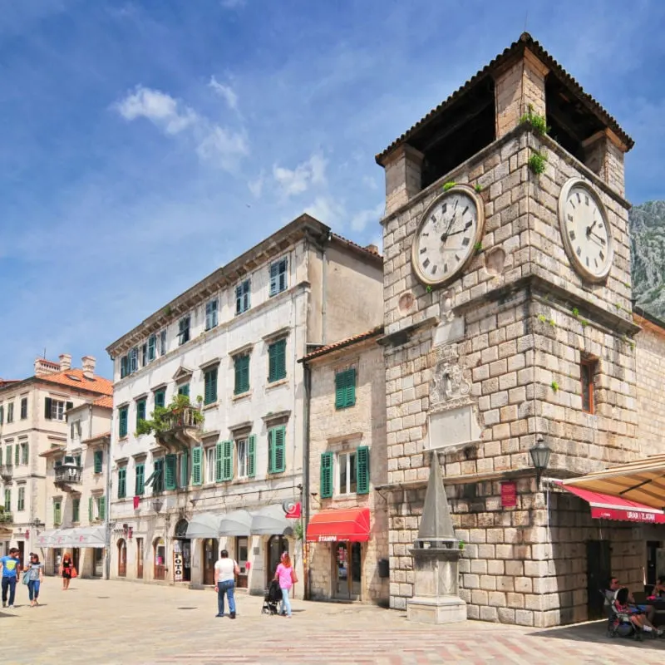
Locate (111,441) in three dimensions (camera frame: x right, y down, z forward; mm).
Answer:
(-11847, 5868, 39156)

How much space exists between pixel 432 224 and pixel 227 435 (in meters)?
13.2

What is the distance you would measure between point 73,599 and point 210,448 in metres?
7.42

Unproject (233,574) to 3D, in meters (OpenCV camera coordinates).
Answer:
(-2.35, 5.73, 17.23)

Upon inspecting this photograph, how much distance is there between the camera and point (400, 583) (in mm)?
18359

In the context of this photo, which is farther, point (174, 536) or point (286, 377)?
point (174, 536)

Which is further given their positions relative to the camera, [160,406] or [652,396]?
[160,406]

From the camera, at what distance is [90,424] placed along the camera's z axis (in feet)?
145

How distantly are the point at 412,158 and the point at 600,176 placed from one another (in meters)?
5.14

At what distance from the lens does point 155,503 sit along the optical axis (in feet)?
107

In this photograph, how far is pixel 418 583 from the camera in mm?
15672

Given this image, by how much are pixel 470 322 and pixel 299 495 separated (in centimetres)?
960

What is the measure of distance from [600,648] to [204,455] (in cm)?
2017

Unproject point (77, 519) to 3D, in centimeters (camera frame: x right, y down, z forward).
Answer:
(-1529, 1120, 4378)

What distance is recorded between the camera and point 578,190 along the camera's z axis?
1809cm

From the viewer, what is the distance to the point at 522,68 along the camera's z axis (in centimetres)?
1719

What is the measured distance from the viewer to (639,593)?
17.4 m

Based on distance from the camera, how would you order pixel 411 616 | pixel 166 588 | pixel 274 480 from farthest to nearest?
pixel 166 588, pixel 274 480, pixel 411 616

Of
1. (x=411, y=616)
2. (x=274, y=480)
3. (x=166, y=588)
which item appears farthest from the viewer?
(x=166, y=588)

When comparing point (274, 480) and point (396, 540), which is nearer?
point (396, 540)

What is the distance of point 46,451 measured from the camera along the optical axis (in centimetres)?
4881

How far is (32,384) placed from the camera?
2071 inches

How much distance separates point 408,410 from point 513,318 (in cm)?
398
